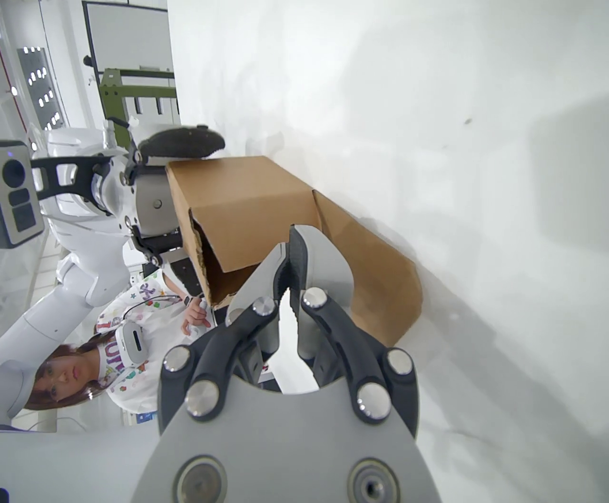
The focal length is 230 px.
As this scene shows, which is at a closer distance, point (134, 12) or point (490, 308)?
point (490, 308)

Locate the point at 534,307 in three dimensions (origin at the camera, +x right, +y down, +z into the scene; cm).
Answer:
(7.9, 2.5, 7.1)

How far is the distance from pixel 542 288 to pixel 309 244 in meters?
0.084

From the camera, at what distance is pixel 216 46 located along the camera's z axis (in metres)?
0.239

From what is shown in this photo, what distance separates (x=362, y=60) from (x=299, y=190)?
0.079m

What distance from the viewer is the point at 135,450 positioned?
1.120ft

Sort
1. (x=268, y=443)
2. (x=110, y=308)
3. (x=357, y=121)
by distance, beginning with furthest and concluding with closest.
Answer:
(x=110, y=308) → (x=357, y=121) → (x=268, y=443)

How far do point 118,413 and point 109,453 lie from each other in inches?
184.14

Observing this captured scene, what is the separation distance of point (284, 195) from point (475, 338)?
4.93 inches

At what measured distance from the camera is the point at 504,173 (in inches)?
2.80

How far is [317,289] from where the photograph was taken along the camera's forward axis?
89 millimetres

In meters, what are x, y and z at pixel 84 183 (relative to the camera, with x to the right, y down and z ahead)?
(-0.208, -0.049, 0.204)

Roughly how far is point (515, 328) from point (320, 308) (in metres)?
0.072

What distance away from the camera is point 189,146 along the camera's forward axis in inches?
6.21

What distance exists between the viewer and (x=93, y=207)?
0.728 feet

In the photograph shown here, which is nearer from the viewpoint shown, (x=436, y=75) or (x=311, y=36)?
(x=436, y=75)

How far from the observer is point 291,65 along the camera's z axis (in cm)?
15.0

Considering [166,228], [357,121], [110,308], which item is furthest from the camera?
[110,308]

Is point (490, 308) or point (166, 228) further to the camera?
point (166, 228)

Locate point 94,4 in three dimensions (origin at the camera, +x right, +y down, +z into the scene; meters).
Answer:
(-0.956, -1.057, 0.891)

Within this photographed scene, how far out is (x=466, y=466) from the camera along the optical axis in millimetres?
103

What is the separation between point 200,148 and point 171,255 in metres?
0.093

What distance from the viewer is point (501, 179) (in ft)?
0.237
